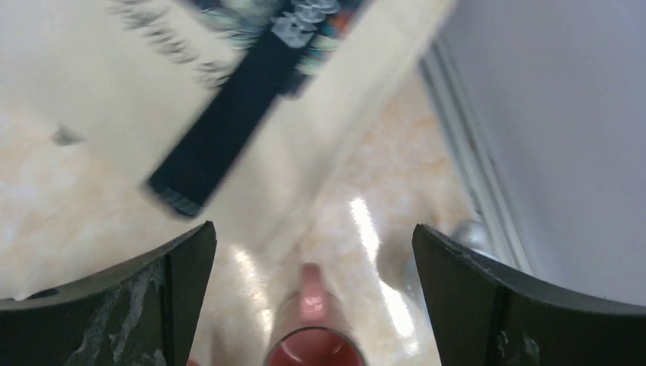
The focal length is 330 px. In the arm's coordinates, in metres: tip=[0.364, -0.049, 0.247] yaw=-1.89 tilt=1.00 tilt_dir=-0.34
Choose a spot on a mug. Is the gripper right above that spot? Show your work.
Mug: pixel (310, 341)
Going straight down, the gripper lands at: (310, 230)
Gap right in the image ≈ 0.000 m
Gap up in the image ≈ -0.121 m
Image right, in the arm's axes = (cos(yaw), sin(yaw)) = (cos(-1.89), sin(-1.89)) = (-0.314, -0.949)
Image up, in the arm's axes = (-sin(yaw), cos(yaw)) = (0.949, -0.314)
Move = gap right * image right + gap up * image up = 0.000 * (-0.314, -0.949) + (-0.121) * (0.949, -0.314) = (-0.115, 0.038) m
Target = tip + move = (0.364, -0.049) + (-0.115, 0.038) = (0.249, -0.011) m
Distance to move = sqrt((-0.115)^2 + 0.038^2) = 0.121 m
Lined up (within 0.02 m)? 0.121 >= 0.02, so no
